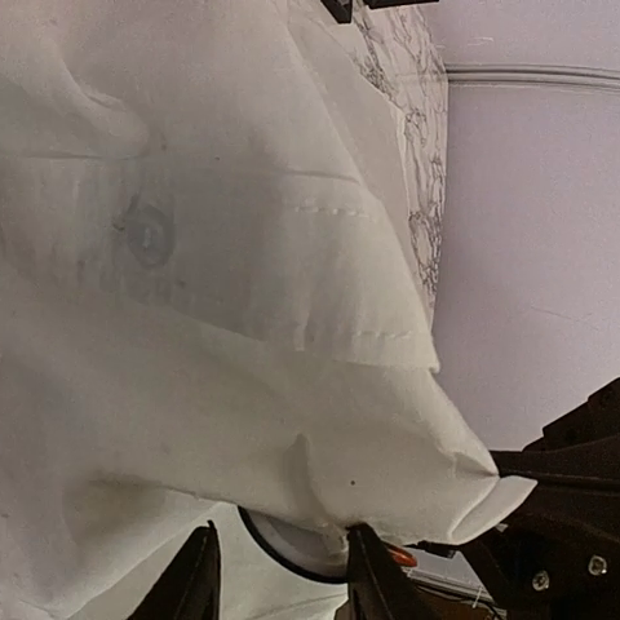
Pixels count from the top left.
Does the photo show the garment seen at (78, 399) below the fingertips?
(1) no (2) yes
1
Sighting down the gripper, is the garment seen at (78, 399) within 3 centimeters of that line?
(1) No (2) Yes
1
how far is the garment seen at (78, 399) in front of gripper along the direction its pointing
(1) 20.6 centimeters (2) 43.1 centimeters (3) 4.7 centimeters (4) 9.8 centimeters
3
